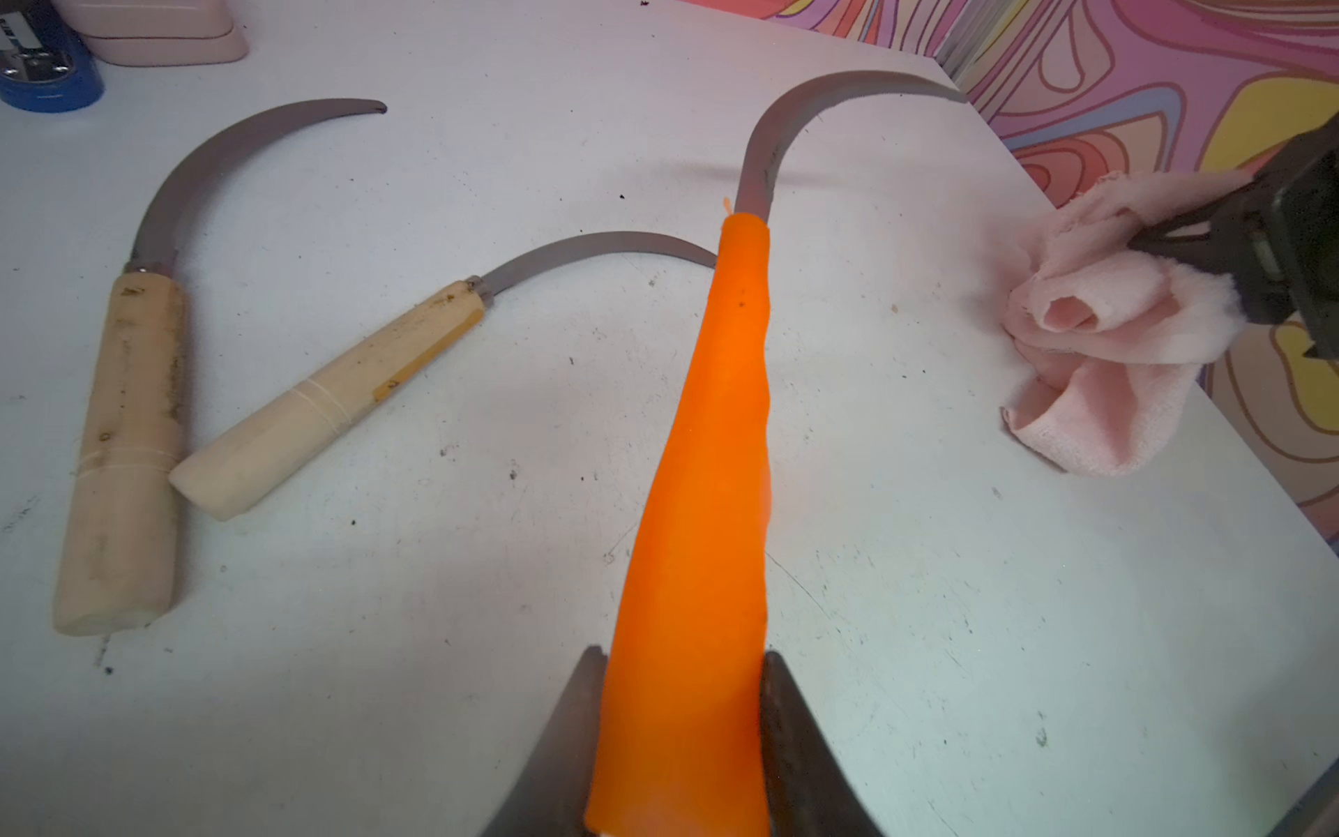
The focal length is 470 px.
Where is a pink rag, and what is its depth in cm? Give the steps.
Location: (1118, 321)
Edges: (1116, 474), (1129, 176)
Apparent size = √((1129 − 1116)² + (474 − 176)²) = 298 px
Real size ≈ 18.4 cm
Depth = focal length × real size ÷ apparent size = 470 × 18.4 ÷ 298 = 29.0 cm
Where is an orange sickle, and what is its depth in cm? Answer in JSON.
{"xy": [713, 626], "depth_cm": 8.1}
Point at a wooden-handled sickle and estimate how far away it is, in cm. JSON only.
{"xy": [118, 562], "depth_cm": 14.1}
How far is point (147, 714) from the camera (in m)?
0.14
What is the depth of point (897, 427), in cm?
29.4
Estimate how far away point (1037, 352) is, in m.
0.36
